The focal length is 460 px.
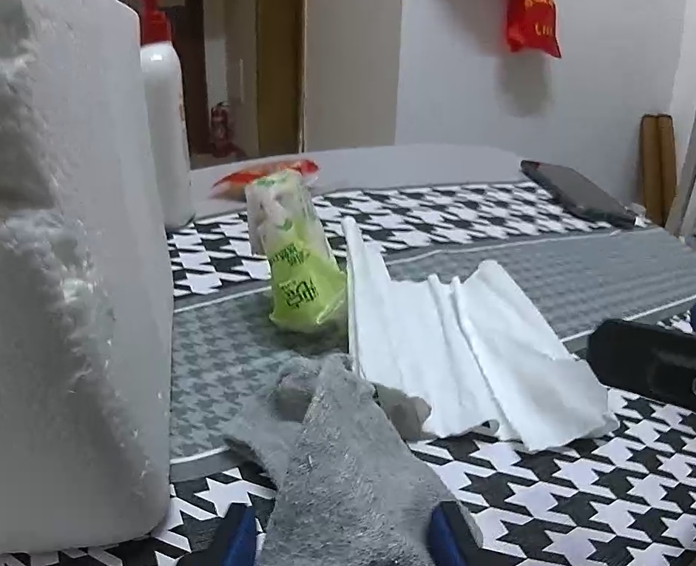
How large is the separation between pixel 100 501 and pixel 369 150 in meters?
0.506

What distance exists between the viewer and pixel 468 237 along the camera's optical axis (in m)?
0.332

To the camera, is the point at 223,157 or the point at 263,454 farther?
the point at 223,157

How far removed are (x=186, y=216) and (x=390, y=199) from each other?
0.171 meters

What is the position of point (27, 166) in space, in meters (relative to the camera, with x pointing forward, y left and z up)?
(0.068, 0.058, 0.026)

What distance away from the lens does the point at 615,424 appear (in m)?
0.161

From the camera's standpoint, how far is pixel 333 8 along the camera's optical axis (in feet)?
5.153

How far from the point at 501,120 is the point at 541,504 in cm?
160.5

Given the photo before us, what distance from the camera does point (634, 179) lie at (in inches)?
77.79

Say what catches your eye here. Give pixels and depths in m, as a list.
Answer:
- grey cloth (338, 532): 0.092 m
- green tissue pack (297, 265): 0.200 m
- houndstooth table cover (560, 510): 0.134 m

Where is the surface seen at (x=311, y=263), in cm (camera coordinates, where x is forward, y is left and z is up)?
(20.4, 1.6, 0.9)

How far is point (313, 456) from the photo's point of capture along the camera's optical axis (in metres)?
0.104

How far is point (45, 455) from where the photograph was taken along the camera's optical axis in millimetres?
91

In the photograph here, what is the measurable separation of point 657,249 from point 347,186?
0.300 meters

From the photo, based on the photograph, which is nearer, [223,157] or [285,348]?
[285,348]

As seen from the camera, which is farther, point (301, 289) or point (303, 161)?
point (303, 161)

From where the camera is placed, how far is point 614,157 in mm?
1837

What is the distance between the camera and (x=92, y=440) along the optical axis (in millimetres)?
94
